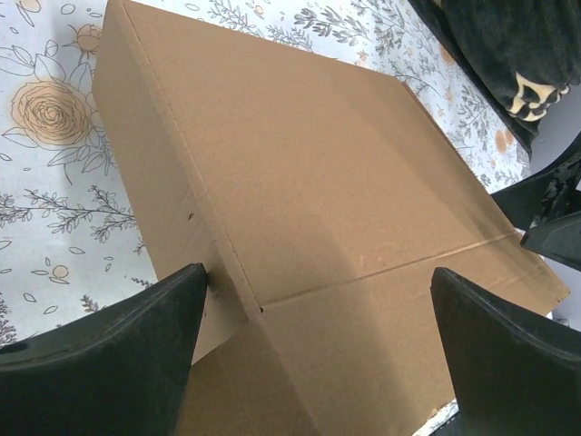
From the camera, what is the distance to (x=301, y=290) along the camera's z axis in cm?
14.8

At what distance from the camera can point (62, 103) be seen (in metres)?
0.246

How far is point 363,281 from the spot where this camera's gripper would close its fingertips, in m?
0.027

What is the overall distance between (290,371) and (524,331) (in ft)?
0.242

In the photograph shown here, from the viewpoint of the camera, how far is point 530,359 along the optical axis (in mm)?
73

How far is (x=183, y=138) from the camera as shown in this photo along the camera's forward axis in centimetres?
16.1

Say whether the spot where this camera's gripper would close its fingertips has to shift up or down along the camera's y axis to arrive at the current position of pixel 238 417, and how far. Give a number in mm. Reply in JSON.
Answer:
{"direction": "down", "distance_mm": 47}

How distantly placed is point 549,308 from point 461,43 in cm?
40.8

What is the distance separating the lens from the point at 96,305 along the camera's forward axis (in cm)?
24.4

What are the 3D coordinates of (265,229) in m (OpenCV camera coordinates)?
(-0.009, 0.004, 0.155)

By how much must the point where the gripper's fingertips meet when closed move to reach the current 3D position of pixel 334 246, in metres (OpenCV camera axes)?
(0.008, -0.008, 0.021)

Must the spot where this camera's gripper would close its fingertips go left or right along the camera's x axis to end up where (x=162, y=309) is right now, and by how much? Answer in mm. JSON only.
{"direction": "left", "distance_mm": 47}

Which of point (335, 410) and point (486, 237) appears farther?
point (486, 237)

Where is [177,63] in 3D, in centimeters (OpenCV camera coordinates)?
(-5.1, -7.1, 18.3)

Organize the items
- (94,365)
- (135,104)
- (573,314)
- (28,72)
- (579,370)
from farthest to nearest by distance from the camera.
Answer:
1. (573,314)
2. (28,72)
3. (135,104)
4. (94,365)
5. (579,370)

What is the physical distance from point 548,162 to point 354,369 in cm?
76.6

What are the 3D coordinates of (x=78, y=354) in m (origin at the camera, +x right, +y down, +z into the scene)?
(-0.039, 0.025, 0.075)

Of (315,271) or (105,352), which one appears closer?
(105,352)

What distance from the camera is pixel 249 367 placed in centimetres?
13.2

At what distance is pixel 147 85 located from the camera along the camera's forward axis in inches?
6.77

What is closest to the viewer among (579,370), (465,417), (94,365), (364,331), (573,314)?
(579,370)

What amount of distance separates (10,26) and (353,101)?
203mm

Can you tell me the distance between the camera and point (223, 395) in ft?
0.443

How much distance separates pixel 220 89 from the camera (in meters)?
0.189

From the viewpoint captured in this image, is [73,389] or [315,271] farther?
[315,271]

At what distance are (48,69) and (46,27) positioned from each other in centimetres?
2.5

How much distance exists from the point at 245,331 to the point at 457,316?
0.228 feet
